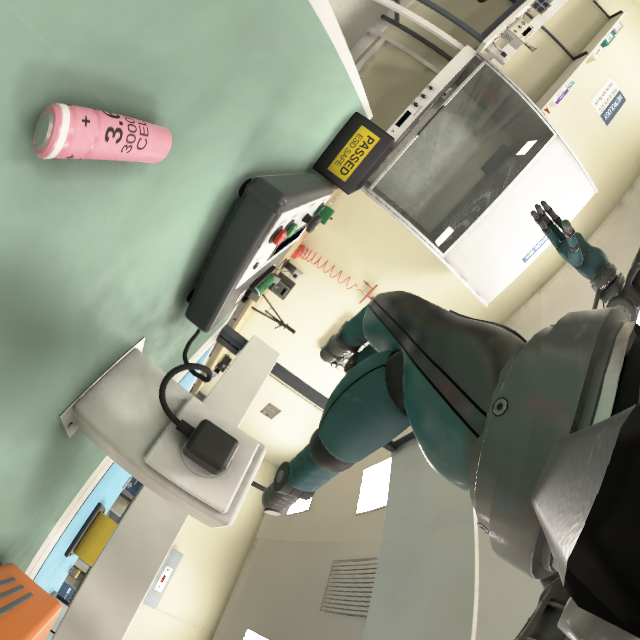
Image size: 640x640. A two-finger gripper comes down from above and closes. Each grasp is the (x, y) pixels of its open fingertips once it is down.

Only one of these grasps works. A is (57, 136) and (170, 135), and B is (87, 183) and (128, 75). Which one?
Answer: B

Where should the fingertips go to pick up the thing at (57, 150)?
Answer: [[87, 176], [128, 84]]

